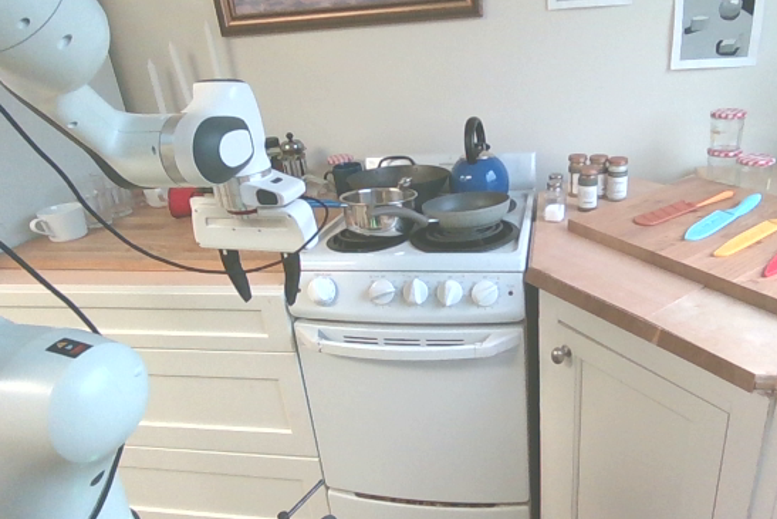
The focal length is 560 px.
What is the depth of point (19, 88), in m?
0.536
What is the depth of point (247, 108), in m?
0.772
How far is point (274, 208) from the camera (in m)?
0.806
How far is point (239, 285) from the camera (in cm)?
90.7
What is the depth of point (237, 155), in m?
0.728
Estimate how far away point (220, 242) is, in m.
0.872
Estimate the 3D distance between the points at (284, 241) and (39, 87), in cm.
37.1
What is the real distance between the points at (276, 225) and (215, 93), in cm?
20.1
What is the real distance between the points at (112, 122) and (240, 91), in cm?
15.9
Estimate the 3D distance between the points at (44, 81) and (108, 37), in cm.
6.9
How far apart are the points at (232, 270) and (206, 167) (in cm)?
25.6
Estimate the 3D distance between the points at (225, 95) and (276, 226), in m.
0.196
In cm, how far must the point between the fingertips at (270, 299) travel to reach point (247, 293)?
4.1
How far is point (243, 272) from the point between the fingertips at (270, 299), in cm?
6.1
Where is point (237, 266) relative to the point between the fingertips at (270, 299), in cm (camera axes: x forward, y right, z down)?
-2.1, -4.5, -5.4
